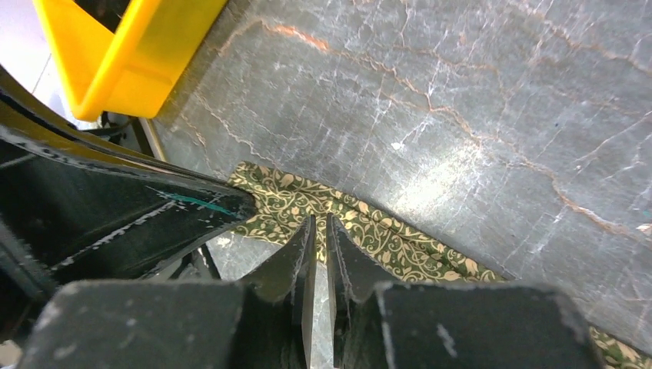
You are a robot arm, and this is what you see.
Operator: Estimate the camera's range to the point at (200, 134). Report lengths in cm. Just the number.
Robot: 27.3
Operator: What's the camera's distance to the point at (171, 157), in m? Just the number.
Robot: 0.292
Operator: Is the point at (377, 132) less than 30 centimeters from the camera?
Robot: yes
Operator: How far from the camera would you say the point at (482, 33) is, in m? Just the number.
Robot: 0.161
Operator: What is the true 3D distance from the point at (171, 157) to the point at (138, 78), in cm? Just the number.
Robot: 6.9
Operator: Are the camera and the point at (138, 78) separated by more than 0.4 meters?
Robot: no
